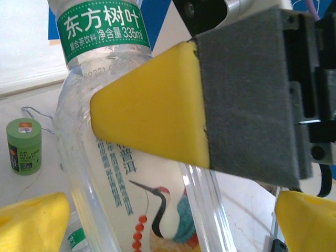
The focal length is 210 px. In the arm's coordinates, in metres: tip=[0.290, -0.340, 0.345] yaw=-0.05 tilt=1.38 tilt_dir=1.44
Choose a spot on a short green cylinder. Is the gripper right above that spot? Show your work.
Short green cylinder: pixel (23, 146)
Spot straight below the gripper: (171, 202)
Gap right in the picture ≈ -0.172 m
Gap up in the picture ≈ 0.197 m
Picture right, in the arm's axes = (cos(yaw), sin(yaw)) = (cos(-0.05), sin(-0.05)) = (0.999, -0.050)
Picture up, in the arm's axes = (-sin(yaw), cos(yaw)) = (0.050, 0.999)
Move = gap right × picture right + gap up × picture up = -0.172 × (0.999, -0.050) + 0.197 × (0.050, 0.999) = (-0.162, 0.205) m
New position = tip + move = (0.290, -0.340) + (-0.162, 0.205) = (0.128, -0.135) m
Distance to move = √((-0.162)² + 0.205²) = 0.261 m
Lined up (within 0.02 m)? 0.261 ≥ 0.02, so no
